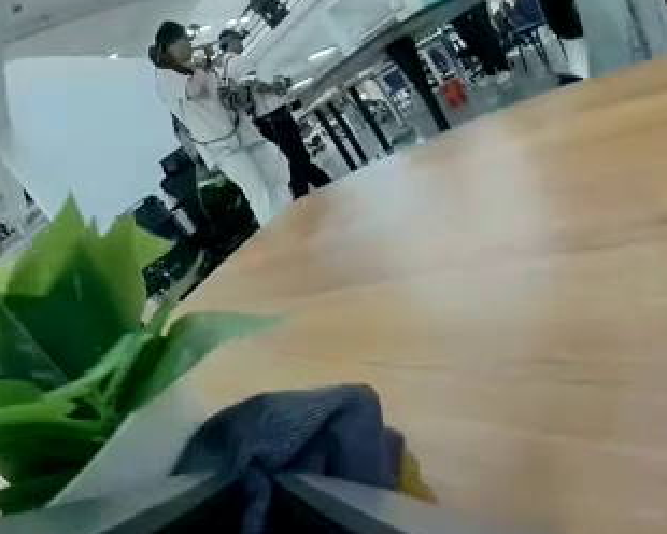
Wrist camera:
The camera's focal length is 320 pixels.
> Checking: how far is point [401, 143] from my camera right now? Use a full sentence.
Seen from the camera, point [401, 143] lies at a depth of 3.28 m.
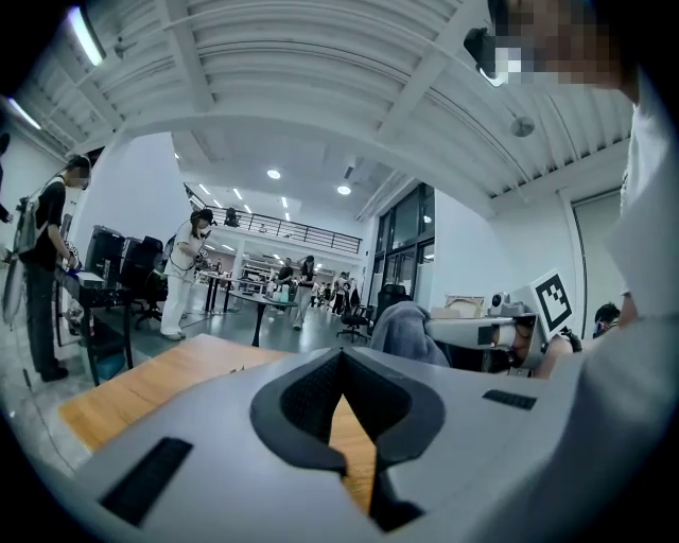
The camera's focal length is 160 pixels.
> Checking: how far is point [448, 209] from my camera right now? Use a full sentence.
Seen from the camera, point [448, 209] lies at a depth of 2.78 m.
